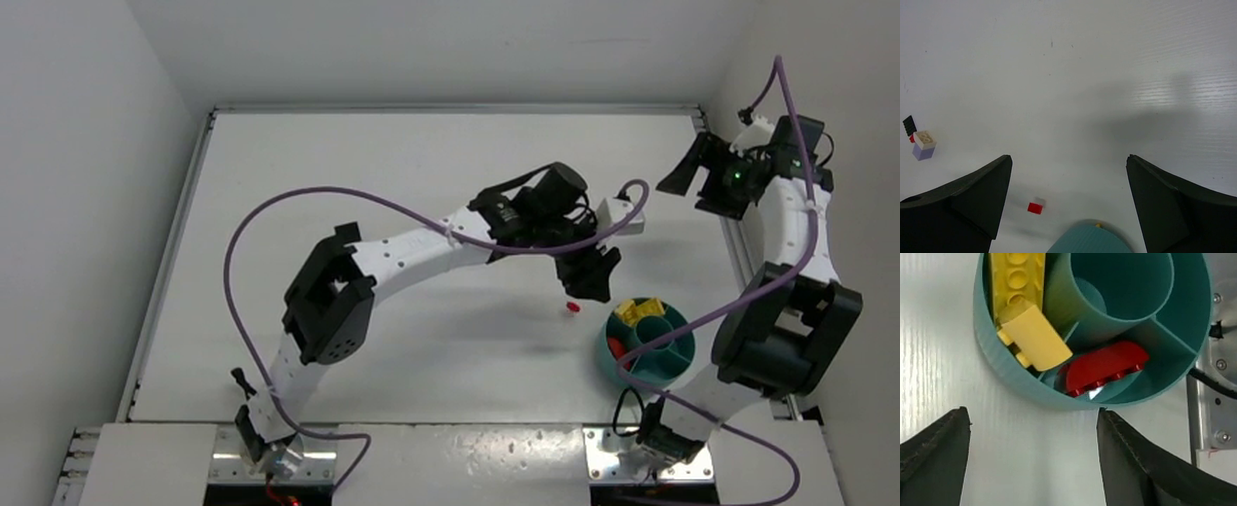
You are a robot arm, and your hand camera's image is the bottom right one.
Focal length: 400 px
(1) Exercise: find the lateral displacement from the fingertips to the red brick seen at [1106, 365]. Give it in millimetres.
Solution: 45 mm to the right.
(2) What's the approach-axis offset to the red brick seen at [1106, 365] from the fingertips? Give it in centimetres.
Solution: Approximately 9.2 cm.
